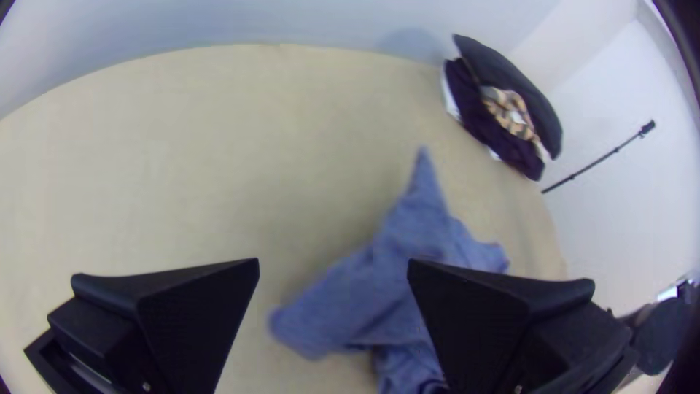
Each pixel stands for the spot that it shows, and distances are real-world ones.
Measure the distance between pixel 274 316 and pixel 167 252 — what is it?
4.34 inches

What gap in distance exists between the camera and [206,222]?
207 millimetres

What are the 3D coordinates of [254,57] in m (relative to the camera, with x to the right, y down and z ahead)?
(-0.111, -0.207, 0.305)

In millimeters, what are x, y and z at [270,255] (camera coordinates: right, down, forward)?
(-56, 48, 219)

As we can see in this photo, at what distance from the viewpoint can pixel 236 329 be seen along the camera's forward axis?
8.4 centimetres

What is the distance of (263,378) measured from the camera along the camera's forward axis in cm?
17.2

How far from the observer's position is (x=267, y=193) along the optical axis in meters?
0.240

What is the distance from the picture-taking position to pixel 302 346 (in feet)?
0.637

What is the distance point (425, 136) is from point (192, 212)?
0.342 metres

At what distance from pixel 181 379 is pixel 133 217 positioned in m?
0.197

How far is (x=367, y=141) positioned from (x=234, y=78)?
194 mm

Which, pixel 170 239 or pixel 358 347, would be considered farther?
pixel 358 347

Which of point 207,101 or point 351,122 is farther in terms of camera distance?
point 351,122

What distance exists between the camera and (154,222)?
7.35 inches

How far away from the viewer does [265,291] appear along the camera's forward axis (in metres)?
0.205

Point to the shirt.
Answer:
(394,284)

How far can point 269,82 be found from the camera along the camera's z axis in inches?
11.65

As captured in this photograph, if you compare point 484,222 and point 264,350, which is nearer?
point 264,350
